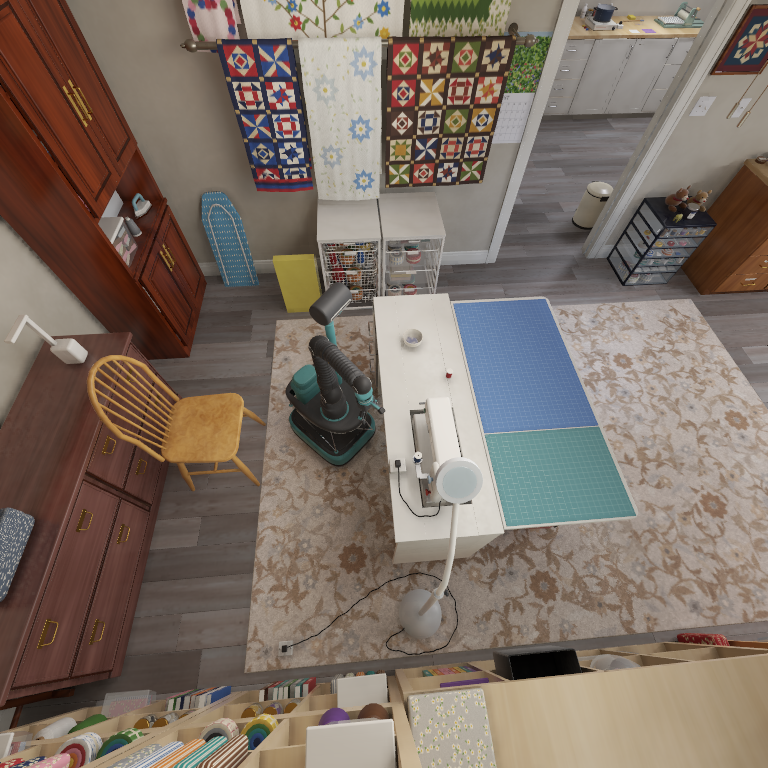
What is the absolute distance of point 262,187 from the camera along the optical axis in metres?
2.62

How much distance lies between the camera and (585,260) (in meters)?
3.64

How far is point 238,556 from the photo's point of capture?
2.23 m

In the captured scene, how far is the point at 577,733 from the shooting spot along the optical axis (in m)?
1.25

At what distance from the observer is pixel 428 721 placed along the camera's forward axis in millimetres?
1235

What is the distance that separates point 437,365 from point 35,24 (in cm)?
235.3

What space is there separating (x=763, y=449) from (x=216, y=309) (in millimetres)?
4246

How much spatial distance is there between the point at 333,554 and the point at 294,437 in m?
0.81

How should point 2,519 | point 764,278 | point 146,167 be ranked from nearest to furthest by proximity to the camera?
1. point 2,519
2. point 146,167
3. point 764,278

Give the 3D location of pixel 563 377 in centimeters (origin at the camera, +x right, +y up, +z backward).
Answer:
(94.9, 3.4, -200.9)

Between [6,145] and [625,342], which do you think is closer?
[6,145]

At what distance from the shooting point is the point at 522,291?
3413 millimetres

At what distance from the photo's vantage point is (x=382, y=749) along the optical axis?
0.84 metres

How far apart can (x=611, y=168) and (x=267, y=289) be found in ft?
14.03

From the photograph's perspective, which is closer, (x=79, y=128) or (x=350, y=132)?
(x=79, y=128)

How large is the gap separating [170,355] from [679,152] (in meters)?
4.17

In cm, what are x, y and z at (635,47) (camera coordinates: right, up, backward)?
(297.1, 397.6, -448.7)

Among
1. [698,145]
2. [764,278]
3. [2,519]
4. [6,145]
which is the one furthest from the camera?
[764,278]

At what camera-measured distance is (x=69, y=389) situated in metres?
1.95

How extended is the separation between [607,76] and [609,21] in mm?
521

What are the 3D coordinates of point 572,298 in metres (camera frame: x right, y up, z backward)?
(1.675, 0.760, -3.375)

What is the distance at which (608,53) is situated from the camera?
4.52m
